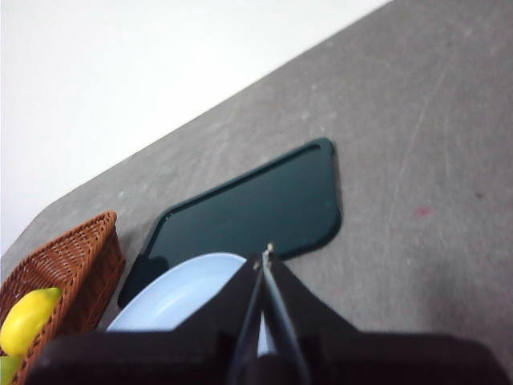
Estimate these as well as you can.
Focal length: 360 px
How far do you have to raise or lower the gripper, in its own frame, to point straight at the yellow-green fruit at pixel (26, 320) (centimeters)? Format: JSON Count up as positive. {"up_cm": -19.3}
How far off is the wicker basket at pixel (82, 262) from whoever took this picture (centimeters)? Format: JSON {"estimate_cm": 39.3}
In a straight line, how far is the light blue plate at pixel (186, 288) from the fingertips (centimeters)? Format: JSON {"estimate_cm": 24.1}
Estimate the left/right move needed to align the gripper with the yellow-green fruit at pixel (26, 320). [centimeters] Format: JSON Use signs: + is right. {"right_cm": -25.1}
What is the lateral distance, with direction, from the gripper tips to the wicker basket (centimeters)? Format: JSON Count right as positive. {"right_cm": -19.5}
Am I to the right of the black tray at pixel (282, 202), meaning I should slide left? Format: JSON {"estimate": false}
